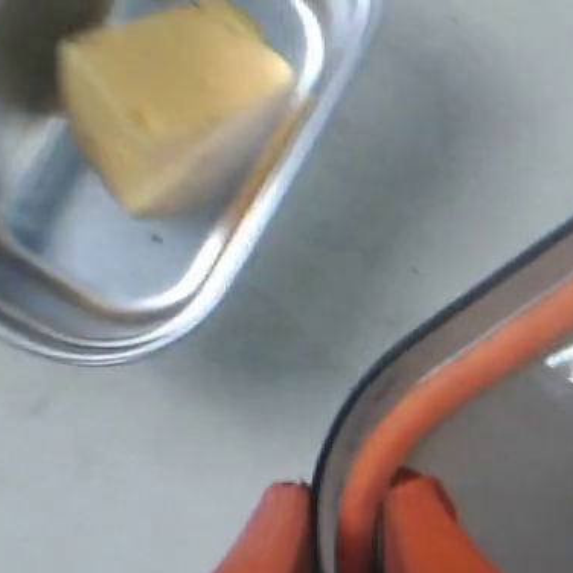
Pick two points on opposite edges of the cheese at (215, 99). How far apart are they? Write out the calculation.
True size ≈ 6.8 cm
Opposite edges: (74, 137), (294, 78)
Size in pixels = √((294 - 74)² + (137 - 78)²) = 228 px
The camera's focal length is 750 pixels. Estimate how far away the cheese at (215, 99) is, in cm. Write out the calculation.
Distance from the camera = focal length × true size / size in pixels = 750 × 6.8 / 228 = 22.4 cm
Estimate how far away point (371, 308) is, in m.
0.256
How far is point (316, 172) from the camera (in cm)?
25.2
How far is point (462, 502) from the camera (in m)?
0.128
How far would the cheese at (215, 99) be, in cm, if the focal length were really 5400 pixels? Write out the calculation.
Distance from the camera = focal length × true size / size in pixels = 5400 × 6.8 / 228 = 161.1 cm
